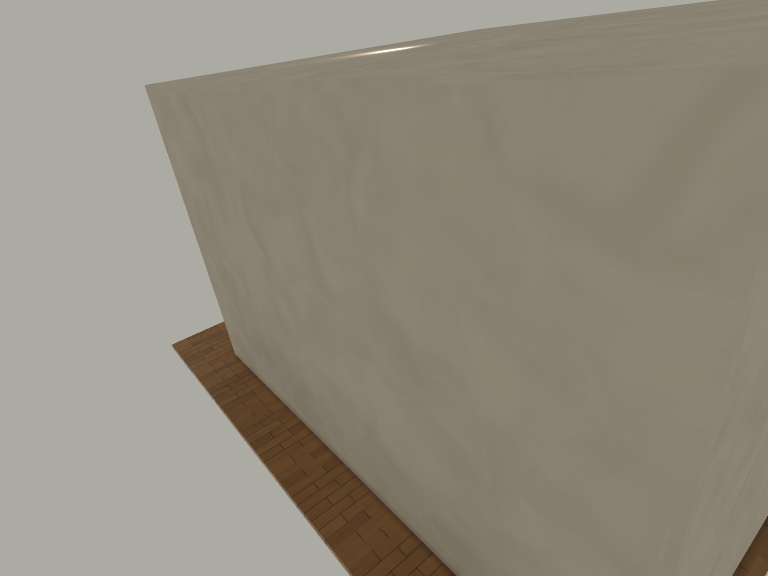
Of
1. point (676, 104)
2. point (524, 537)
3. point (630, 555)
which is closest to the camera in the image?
point (676, 104)

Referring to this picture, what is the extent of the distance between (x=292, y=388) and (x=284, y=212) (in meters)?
1.585

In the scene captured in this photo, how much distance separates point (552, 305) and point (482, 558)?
4.881 ft

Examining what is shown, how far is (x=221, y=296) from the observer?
412.8 centimetres

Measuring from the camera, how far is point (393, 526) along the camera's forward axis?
2789 mm

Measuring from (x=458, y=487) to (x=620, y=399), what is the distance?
1.087m

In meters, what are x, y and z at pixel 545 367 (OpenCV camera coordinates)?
(0.468, 0.230, 1.391)

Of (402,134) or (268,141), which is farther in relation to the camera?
(268,141)

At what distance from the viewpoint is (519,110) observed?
44.39 inches

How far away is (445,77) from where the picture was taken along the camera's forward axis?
126.3 centimetres

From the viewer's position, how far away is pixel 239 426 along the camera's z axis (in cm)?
370.0

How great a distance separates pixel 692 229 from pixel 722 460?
70.0 cm

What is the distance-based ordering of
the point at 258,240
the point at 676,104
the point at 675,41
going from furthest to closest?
the point at 258,240 > the point at 675,41 > the point at 676,104

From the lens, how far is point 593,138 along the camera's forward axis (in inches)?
39.93

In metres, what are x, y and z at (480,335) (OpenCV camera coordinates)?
(0.315, 0.155, 1.568)

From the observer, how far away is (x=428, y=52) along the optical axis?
237.9 centimetres

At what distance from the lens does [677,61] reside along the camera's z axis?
92.2 cm

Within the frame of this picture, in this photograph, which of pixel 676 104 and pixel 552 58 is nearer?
pixel 676 104

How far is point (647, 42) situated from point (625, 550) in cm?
147.0

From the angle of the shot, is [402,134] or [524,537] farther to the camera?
[524,537]

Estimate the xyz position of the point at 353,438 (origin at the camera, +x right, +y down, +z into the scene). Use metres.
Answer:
(-0.185, 0.912, 2.910)

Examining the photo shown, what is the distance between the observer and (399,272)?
1.799m

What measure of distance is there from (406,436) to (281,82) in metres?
1.670
